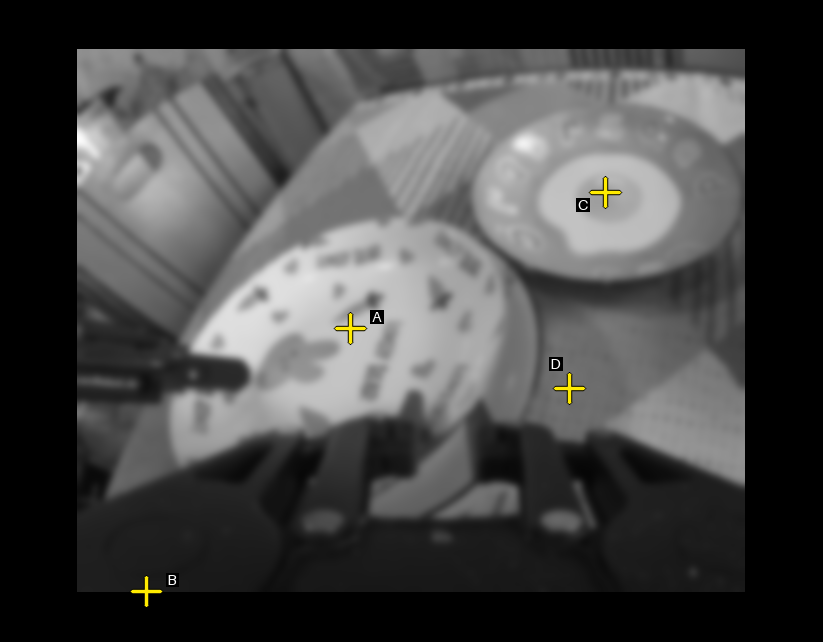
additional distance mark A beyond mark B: 184 millimetres.
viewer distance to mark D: 208 millimetres.
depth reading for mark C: 262 millimetres.
